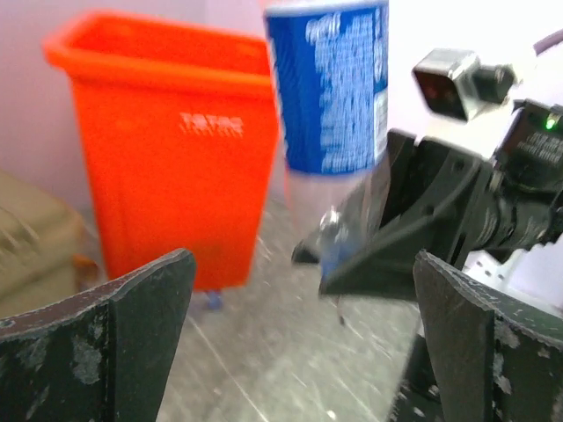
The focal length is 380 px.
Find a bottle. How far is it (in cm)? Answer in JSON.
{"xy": [328, 34], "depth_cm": 15.1}
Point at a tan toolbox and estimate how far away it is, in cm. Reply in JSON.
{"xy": [15, 230], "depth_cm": 40.1}
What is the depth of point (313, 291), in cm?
71.3
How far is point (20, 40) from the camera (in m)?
0.571
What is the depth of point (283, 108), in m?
0.172
